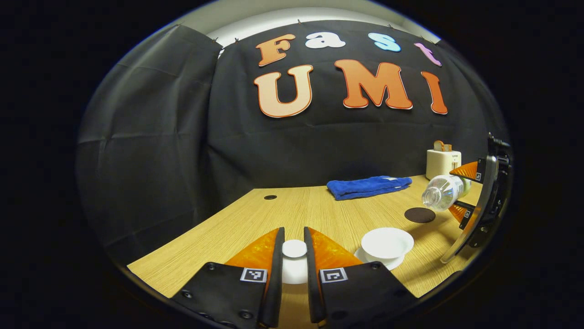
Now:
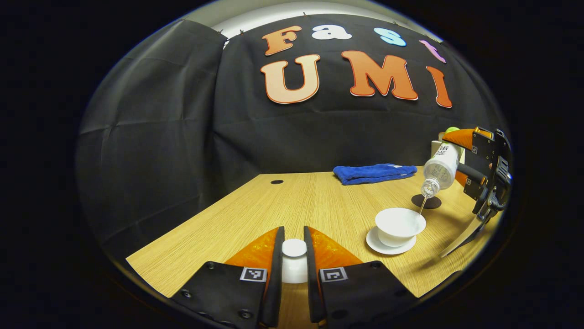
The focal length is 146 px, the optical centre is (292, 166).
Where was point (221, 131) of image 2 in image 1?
[215, 145]
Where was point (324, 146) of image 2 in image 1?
[317, 160]
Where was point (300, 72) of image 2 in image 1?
[293, 84]
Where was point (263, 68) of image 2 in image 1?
[256, 80]
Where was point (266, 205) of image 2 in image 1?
[258, 222]
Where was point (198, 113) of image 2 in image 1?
[192, 127]
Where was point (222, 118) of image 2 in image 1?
[216, 131]
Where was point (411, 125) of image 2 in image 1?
[406, 136]
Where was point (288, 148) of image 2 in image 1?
[281, 162]
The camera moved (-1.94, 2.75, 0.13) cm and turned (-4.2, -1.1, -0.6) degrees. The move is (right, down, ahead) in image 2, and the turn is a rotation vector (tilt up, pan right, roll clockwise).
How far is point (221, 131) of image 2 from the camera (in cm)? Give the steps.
In image 1: (215, 145)
Lens distortion: too large to triangulate
Depth ≈ 74.4 cm
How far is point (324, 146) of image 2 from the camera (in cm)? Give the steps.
In image 1: (317, 160)
Lens distortion: small
Without the rotation = (317, 160) rotated by (4.2, 1.1, 0.6) degrees = (320, 149)
Disparity in x = 320 - 324 = -4 px, too small to triangulate
Depth ≈ 68.4 cm
